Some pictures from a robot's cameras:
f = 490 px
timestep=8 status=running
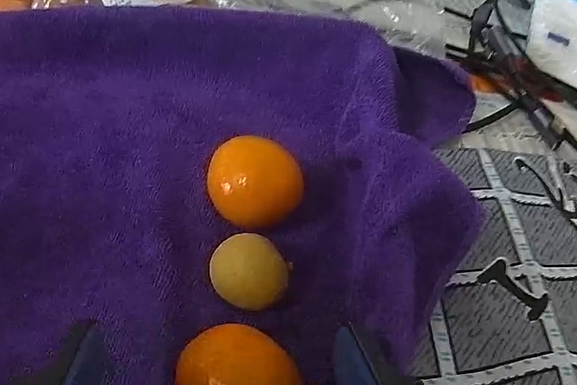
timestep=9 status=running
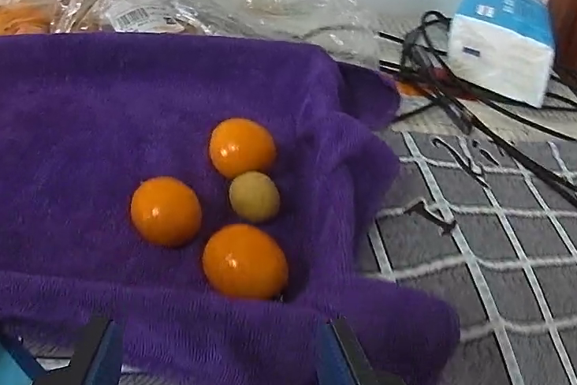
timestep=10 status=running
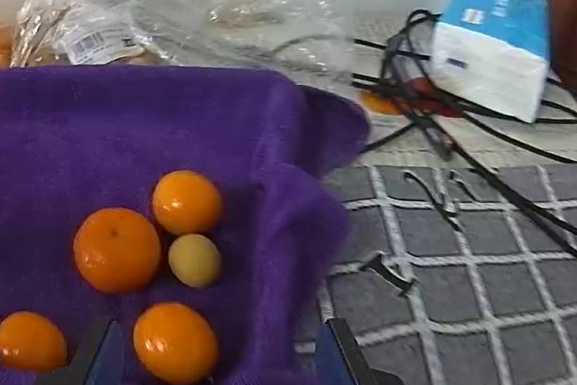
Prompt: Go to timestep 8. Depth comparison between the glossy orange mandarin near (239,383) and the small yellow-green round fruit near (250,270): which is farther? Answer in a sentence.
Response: Between the small yellow-green round fruit near (250,270) and the glossy orange mandarin near (239,383), the one that lies farther from the camera is the small yellow-green round fruit.

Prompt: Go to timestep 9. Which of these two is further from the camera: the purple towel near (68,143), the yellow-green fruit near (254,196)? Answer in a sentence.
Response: Looking at the purple towel near (68,143) and the yellow-green fruit near (254,196), the one further back is the purple towel.

